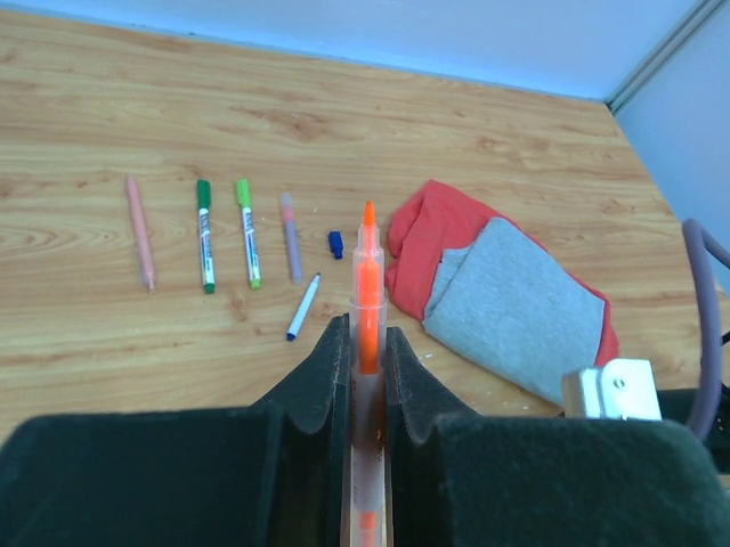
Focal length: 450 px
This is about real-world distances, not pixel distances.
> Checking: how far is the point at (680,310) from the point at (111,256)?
0.771 metres
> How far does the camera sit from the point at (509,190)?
0.682 metres
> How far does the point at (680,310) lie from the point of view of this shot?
0.676 metres
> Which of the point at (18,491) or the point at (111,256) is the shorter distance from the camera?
the point at (18,491)
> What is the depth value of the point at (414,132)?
0.676 metres
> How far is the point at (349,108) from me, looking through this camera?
0.655 metres
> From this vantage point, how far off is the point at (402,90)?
0.720 metres
